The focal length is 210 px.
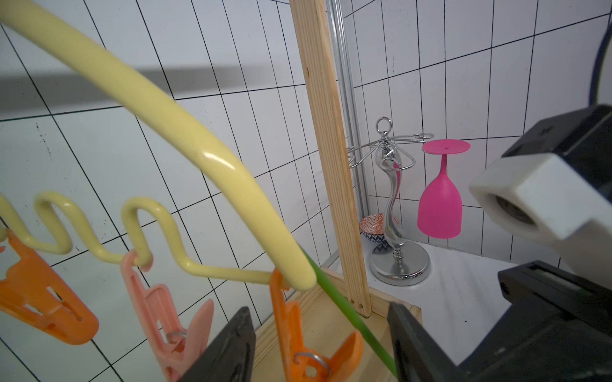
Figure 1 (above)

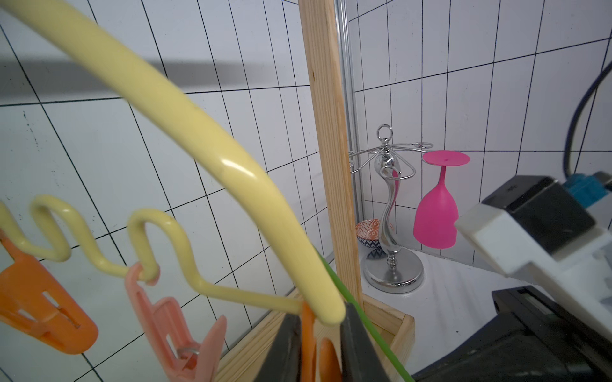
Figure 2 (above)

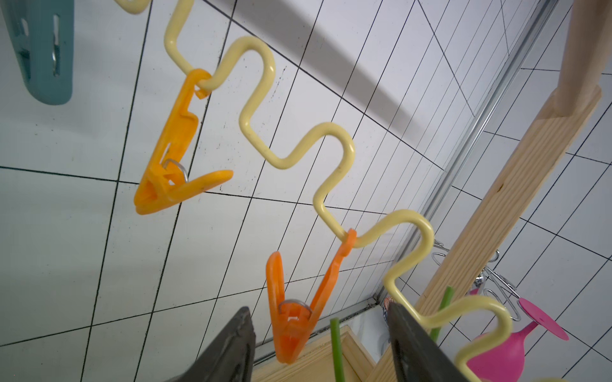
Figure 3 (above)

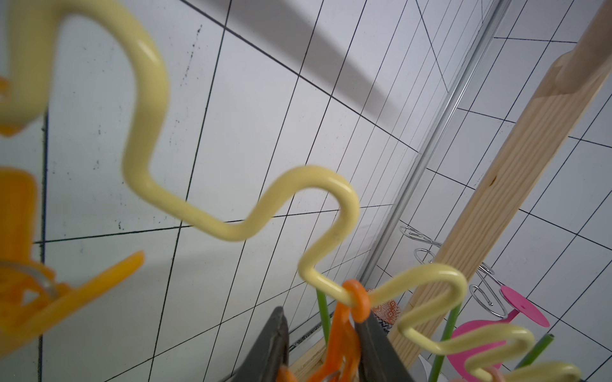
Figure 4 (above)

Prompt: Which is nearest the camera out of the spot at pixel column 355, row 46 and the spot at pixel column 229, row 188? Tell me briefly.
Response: The spot at pixel column 229, row 188 is nearer.

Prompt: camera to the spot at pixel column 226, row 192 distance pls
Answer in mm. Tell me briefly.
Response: I'd estimate 213 mm.

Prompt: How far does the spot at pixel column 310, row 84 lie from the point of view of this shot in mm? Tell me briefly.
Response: The depth is 227 mm.

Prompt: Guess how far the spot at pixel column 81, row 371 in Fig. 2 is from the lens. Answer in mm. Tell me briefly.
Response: 290 mm, roughly.

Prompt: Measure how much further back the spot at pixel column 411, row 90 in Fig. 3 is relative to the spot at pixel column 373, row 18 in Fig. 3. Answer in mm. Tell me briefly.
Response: It's 108 mm deeper.

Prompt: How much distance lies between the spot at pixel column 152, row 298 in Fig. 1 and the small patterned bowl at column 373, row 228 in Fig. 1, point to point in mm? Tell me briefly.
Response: It comes to 586 mm.

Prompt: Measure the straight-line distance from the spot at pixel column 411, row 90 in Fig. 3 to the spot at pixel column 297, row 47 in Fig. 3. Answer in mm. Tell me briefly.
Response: roughly 240 mm

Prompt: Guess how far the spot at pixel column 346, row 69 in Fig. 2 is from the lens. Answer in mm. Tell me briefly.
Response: Depth: 595 mm.

